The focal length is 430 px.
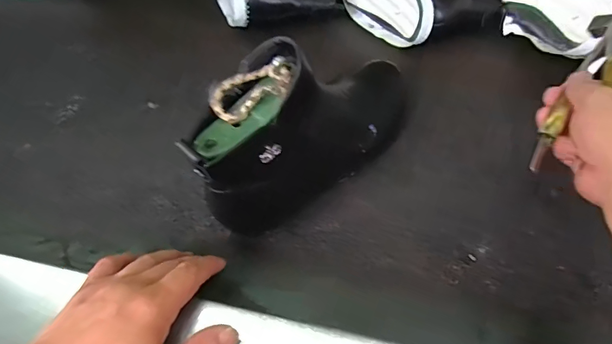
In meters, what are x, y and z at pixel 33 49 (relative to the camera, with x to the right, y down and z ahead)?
(-0.469, -0.212, 0.748)

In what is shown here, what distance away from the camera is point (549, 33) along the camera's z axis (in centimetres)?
47.9

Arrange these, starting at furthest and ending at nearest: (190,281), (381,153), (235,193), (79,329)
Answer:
(381,153) > (235,193) > (190,281) > (79,329)

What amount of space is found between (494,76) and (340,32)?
0.206 metres

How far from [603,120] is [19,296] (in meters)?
0.461

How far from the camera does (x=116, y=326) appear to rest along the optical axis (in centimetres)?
26.5

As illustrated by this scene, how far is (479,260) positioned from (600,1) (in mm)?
291

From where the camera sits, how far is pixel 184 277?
0.308 meters

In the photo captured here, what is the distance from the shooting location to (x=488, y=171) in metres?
0.437

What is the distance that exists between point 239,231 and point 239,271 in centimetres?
3.3

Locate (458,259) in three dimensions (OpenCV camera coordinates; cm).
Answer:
(13.6, 7.8, 38.6)

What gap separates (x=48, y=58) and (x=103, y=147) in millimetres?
442

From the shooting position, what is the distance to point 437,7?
50.6cm

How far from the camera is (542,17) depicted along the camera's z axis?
0.490m

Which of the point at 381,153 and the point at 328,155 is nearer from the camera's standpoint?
the point at 328,155

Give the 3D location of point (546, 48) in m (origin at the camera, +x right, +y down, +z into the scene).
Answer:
(0.260, -0.134, 0.470)

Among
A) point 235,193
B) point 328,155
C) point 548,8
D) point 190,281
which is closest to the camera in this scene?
point 190,281

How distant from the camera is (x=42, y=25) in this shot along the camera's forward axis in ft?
2.303

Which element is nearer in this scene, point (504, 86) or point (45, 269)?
point (45, 269)

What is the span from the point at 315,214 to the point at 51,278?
0.228 m

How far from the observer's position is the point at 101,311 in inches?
10.96

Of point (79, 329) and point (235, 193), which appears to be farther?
point (235, 193)

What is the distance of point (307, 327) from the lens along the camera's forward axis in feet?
1.024
